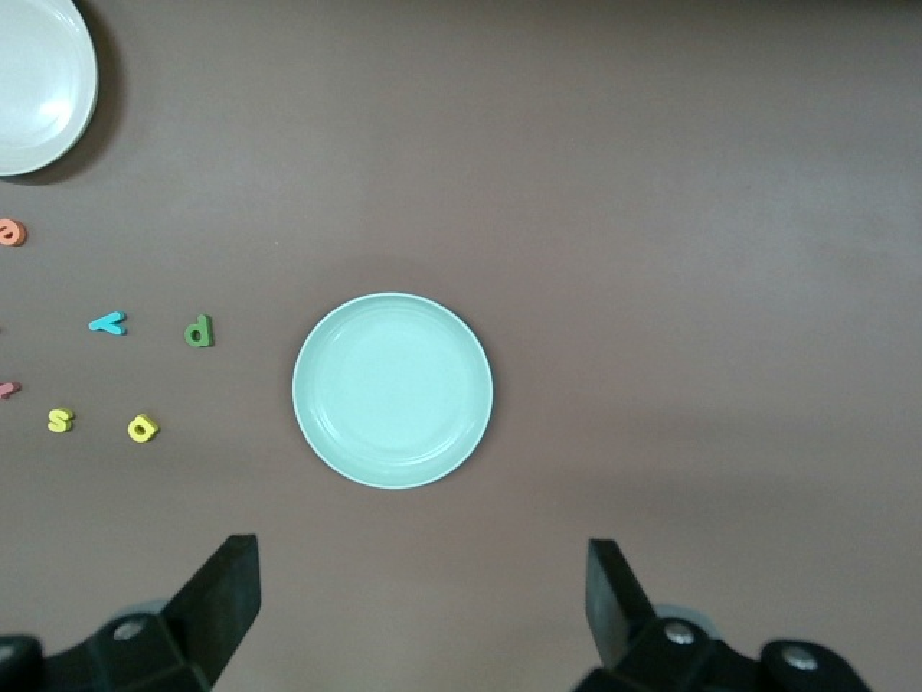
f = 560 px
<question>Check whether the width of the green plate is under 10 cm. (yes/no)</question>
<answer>No</answer>
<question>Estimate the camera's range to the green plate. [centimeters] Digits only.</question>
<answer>57.3</answer>
